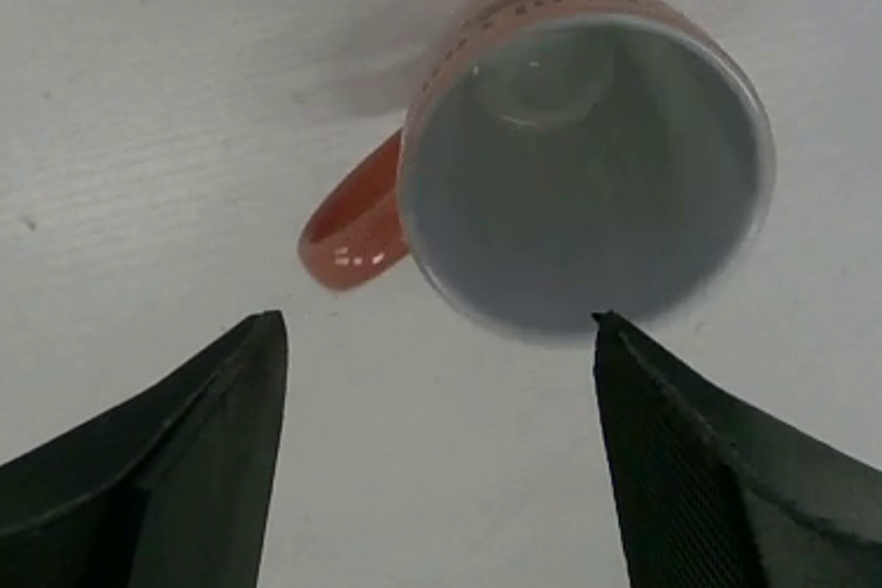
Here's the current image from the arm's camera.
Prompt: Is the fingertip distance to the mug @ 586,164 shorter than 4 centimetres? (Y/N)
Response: N

